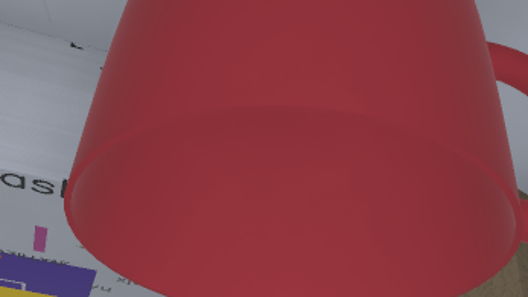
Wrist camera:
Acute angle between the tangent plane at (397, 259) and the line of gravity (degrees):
1°
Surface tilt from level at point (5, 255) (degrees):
0°
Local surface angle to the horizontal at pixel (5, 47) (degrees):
90°
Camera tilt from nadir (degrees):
56°
